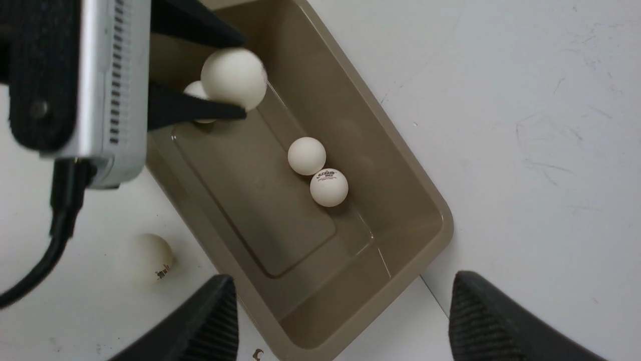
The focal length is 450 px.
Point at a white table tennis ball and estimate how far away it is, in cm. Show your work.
Pixel: (232, 74)
Opposite edges: (203, 66), (266, 86)
Size in pixels = √((266 − 203)² + (86 − 66)²) = 66 px
Actual size ≈ 4.1 cm
Depth = focal length × actual size / size in pixels = 450 × 4.1 / 66 = 28.0 cm
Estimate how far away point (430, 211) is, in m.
0.448
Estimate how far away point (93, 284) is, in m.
0.360
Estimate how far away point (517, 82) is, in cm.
36.2
